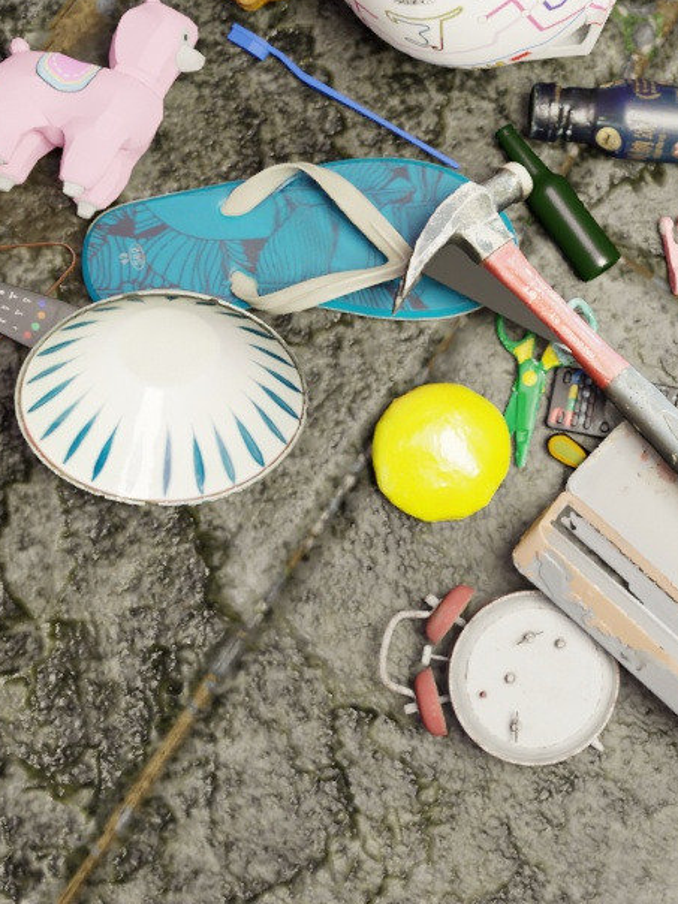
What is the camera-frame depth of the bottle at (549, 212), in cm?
95.9
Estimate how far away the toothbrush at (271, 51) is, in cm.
95.9
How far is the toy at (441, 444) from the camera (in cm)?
92.1
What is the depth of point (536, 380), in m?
0.936
